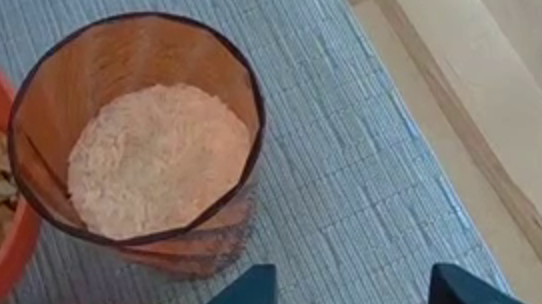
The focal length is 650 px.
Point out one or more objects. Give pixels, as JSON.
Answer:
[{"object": "clear cup", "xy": [145, 147]}]

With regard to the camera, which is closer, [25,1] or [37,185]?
[37,185]

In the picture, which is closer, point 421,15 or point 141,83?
point 141,83

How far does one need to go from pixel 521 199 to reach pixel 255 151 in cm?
17.3

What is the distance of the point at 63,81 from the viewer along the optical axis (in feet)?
0.813

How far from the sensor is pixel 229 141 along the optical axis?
0.865 ft

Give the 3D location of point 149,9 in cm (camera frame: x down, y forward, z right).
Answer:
(-8.2, 38.7, -7.0)

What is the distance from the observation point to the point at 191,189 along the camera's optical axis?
0.849 feet

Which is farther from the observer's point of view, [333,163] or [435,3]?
[435,3]

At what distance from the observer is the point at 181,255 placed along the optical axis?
24.2 centimetres

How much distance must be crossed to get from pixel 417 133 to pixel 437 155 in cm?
1.6

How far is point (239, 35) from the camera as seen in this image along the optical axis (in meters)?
0.378

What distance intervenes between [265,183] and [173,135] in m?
0.085

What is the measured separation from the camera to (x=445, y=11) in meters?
0.380

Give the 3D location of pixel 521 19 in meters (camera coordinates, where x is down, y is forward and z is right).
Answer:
(-0.077, 0.376, 0.145)

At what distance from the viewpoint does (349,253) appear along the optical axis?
323mm

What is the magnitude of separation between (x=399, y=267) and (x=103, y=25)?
0.178 m

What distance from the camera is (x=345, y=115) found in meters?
0.354
